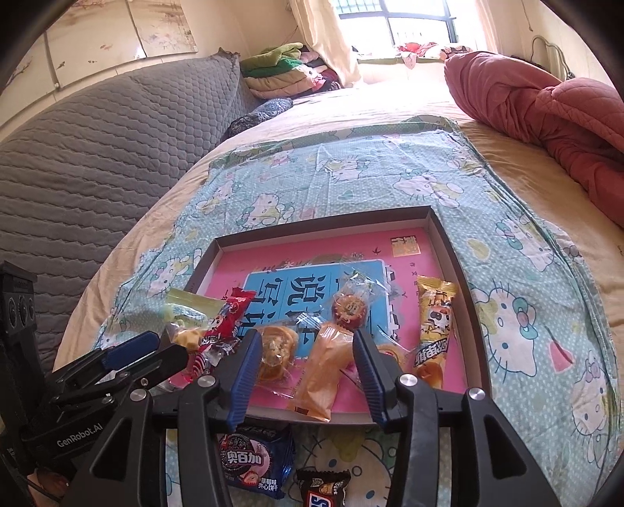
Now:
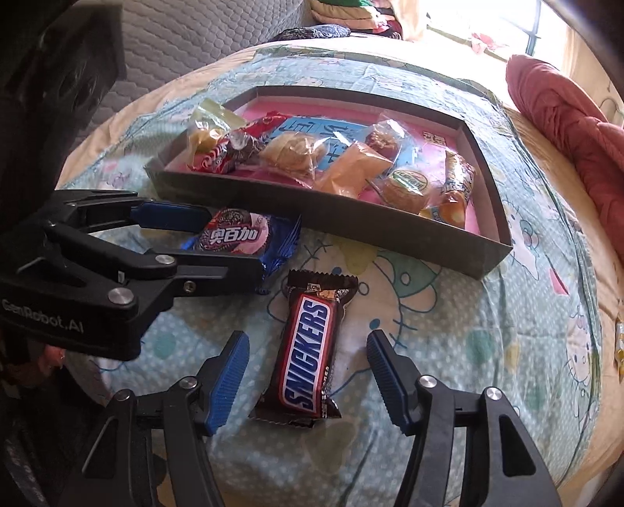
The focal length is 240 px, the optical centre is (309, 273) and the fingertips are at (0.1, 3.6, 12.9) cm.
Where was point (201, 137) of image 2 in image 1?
[182, 343]
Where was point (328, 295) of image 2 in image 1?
[327, 491]
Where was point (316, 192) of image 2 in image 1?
[297, 416]
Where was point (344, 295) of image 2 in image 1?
[340, 487]
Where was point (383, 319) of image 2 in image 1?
[376, 489]
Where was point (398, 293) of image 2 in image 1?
[387, 466]
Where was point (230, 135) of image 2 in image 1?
[207, 340]
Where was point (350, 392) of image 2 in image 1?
out of view
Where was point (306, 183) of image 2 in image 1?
[287, 394]
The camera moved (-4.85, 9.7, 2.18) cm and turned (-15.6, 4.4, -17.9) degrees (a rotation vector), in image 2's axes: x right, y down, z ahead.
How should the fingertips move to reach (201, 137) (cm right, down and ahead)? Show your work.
Same point in image 1: (182, 343)
Lens distortion: too large to triangulate
Depth by eye ≈ 18.1 cm
Right of the camera ≈ -10.1 cm
Down from the camera ≈ -12.7 cm
Offset = (right, down, depth) - fingertips = (-10.1, -12.7, 18.1) - (0.1, 3.6, 12.9) = (-10.2, -16.3, 5.2) cm
Between the fingers? no
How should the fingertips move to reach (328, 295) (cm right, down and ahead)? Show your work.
Same point in image 1: (327, 491)
Lens distortion: too large to triangulate
Depth by eye ≈ 12.5 cm
Right of the camera = (x - centre x) · depth / focal length = (328 - 309) · 12.5 / 240 = 1.0 cm
Down from the camera = (y - centre y) · depth / focal length = (295 - 273) · 12.5 / 240 = 1.1 cm
Offset = (right, down, depth) - fingertips = (1.0, 1.1, 12.5) - (0.1, 3.6, 12.9) = (0.9, -2.5, -0.4) cm
Between the fingers? no
